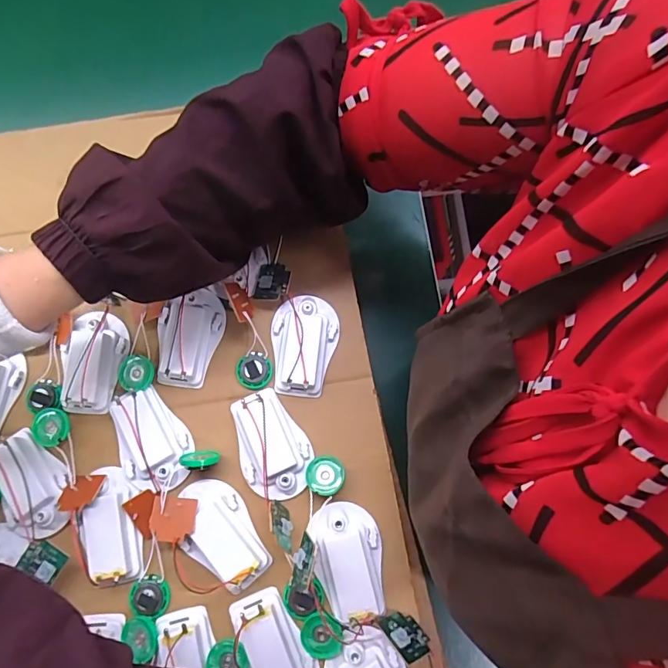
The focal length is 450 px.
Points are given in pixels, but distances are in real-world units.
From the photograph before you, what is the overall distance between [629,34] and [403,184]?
13.1 centimetres

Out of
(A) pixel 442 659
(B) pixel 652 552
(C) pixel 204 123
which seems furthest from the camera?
(A) pixel 442 659

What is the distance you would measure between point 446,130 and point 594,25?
70 millimetres

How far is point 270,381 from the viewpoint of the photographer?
349 millimetres

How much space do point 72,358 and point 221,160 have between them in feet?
0.643

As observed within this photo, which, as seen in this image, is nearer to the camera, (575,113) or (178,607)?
(575,113)

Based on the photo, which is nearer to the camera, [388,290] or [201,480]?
[201,480]

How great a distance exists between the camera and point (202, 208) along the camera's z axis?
0.270 meters

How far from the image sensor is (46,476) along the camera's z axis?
31.4 cm

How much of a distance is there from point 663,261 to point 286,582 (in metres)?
0.294

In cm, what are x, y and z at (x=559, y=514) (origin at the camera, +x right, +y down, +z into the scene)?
(9.6, 7.7, 19.8)

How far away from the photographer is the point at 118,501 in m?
0.309

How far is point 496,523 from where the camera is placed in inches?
8.29

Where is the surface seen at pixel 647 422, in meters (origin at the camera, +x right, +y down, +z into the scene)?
(0.115, 0.033, 0.175)

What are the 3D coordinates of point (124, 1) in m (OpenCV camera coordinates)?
(-0.250, -0.395, 0.524)

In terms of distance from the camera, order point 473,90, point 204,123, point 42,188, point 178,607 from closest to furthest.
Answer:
point 473,90 → point 204,123 → point 178,607 → point 42,188

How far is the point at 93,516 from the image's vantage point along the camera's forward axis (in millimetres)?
303

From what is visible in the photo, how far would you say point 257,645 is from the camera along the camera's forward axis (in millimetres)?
296

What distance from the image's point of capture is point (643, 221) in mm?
186

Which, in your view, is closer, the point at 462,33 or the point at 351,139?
the point at 462,33

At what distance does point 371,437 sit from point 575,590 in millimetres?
173

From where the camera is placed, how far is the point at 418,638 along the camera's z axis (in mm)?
303

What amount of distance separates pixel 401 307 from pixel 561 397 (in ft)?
0.714
